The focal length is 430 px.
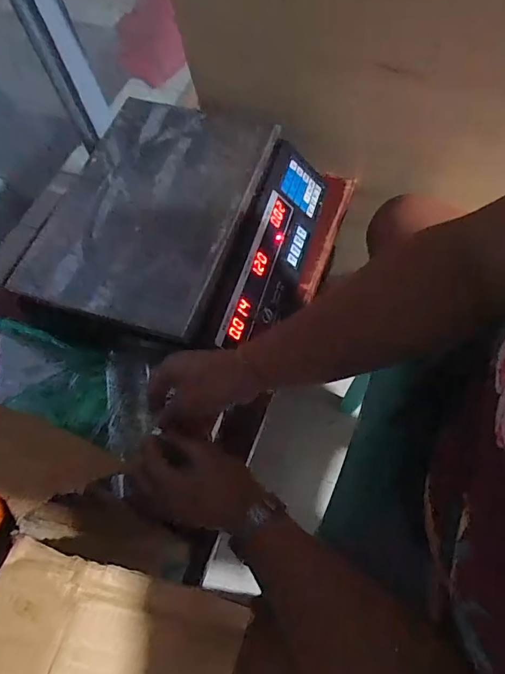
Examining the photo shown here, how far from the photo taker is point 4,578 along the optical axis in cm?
18.8

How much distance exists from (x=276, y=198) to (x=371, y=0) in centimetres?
22.7

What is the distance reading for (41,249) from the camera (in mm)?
532

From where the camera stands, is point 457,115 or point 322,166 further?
point 322,166

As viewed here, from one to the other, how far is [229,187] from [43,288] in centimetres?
25.6

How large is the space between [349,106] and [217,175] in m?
0.200

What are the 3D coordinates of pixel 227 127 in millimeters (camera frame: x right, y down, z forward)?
(-33, -281, 585)

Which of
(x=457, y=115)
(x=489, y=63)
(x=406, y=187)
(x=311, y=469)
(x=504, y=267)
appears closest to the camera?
(x=504, y=267)

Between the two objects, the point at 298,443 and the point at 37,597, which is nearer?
the point at 37,597

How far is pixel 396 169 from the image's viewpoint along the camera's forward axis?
0.638 meters

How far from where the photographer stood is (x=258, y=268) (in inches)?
21.41

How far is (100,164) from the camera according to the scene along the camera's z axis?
563mm

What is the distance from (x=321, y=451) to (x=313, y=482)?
6.7 cm

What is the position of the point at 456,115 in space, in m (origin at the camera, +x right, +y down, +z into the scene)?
(0.260, -0.280, 0.543)

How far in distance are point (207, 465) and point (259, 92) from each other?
0.498 metres

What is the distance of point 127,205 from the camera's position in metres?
0.534

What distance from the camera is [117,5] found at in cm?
161.2

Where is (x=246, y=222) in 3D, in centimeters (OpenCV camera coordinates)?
(-0.8, -14.2, 53.8)

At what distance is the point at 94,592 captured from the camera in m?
0.190

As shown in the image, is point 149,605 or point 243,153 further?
point 243,153

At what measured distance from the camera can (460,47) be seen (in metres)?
0.468

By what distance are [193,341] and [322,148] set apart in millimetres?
376

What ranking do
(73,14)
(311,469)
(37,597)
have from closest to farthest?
(37,597) < (311,469) < (73,14)
